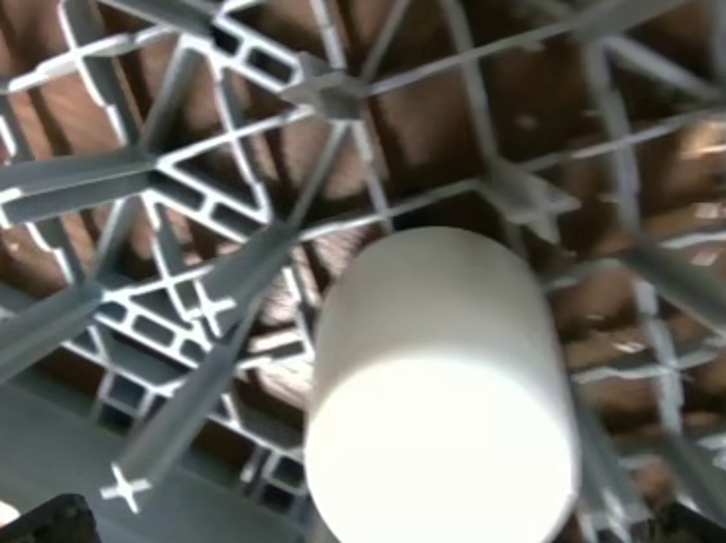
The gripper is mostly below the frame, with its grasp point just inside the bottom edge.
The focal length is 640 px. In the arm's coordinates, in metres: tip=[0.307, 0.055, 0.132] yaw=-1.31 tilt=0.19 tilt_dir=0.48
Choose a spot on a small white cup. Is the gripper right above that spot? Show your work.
Small white cup: pixel (439, 408)
Going straight down, the gripper lands at: (374, 425)
Offset right in the picture ~ 0.014 m
Offset up in the picture ~ 0.005 m
Picture right, in the arm's axes = (cos(yaw), sin(yaw)) = (cos(-1.31), sin(-1.31)) = (0.258, -0.966)
Picture up, in the arm's axes = (-sin(yaw), cos(yaw)) = (0.966, 0.258)
Move = offset right * picture right + offset up * picture up = 0.014 * (0.258, -0.966) + 0.005 * (0.966, 0.258) = (0.008, -0.012) m
New position = tip + move = (0.307, 0.055) + (0.008, -0.012) = (0.315, 0.043) m
Length of the move = sqrt(0.008**2 + (-0.012)**2) = 0.014 m
Lined up (within 0.02 m)? 0.014 < 0.02, so yes
